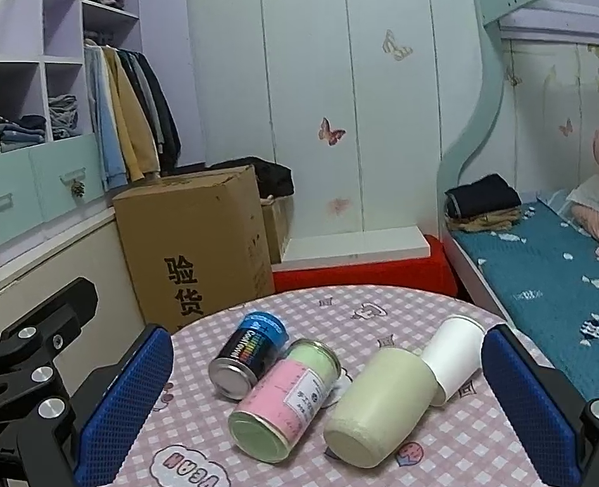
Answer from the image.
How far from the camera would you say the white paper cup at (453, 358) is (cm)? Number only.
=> 37.7
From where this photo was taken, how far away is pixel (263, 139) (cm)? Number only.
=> 182.0
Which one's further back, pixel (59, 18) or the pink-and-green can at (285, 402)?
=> pixel (59, 18)
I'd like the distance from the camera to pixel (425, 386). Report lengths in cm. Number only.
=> 34.7
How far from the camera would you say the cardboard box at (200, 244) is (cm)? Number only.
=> 123.7
